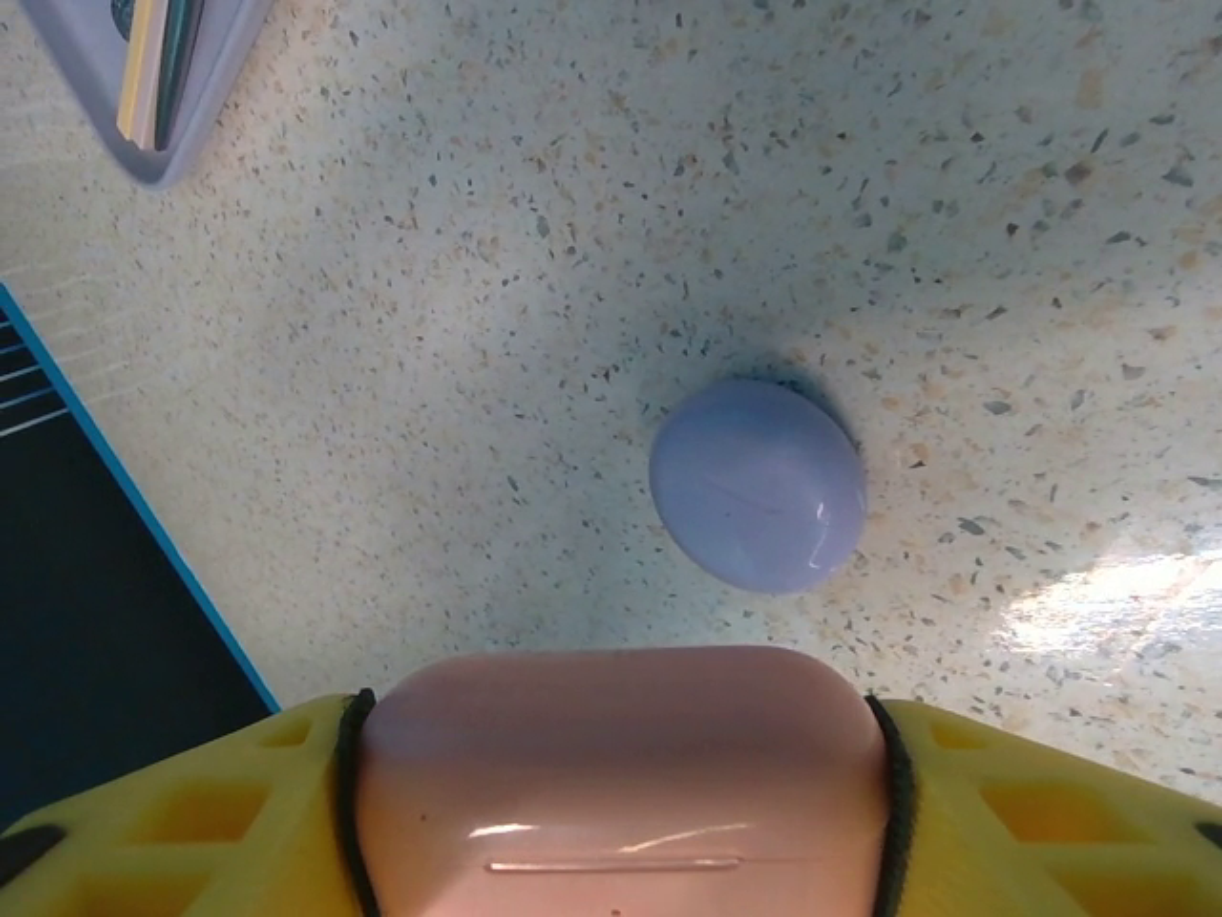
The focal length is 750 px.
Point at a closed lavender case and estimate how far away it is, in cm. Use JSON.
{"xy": [758, 482], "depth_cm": 15.0}
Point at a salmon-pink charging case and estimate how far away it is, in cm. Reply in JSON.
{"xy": [621, 765], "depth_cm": 7.1}
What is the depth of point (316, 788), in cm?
6.8
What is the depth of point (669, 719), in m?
0.074
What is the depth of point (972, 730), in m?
0.080
